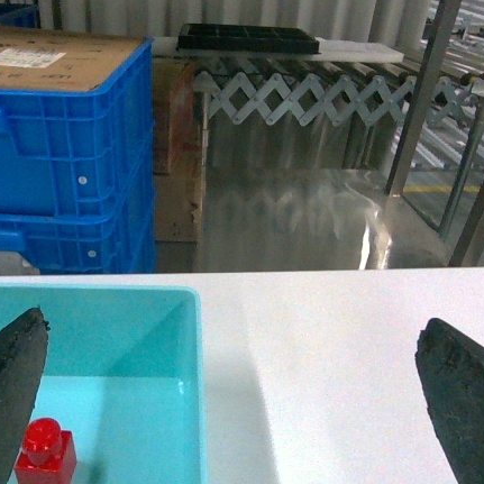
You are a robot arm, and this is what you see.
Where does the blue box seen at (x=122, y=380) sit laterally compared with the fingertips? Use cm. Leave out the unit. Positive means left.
7.1
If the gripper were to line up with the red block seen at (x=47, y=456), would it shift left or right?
left
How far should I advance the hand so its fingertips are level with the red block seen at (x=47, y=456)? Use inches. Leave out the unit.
4.0
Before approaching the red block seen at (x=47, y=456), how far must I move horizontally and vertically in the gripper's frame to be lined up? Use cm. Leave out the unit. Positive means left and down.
[10.2, 20.7]
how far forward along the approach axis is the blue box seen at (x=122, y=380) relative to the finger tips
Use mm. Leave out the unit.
203
